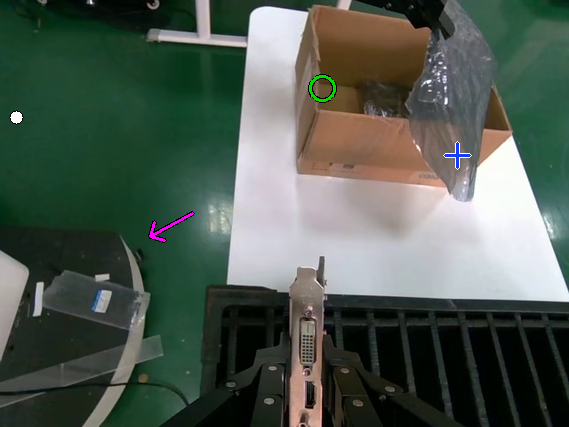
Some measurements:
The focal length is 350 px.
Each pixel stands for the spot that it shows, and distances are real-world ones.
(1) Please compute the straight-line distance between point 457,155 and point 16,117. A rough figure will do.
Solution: Roughly 163 centimetres in a straight line.
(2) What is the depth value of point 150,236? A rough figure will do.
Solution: About 124 centimetres from the camera.
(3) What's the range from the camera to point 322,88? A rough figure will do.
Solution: The depth is 74 centimetres.
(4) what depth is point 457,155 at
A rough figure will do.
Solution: Roughly 37 centimetres from the viewpoint.
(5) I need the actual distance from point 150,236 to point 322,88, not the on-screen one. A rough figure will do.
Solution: About 83 centimetres, straight-line.
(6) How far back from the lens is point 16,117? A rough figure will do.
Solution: Looks like 136 centimetres.
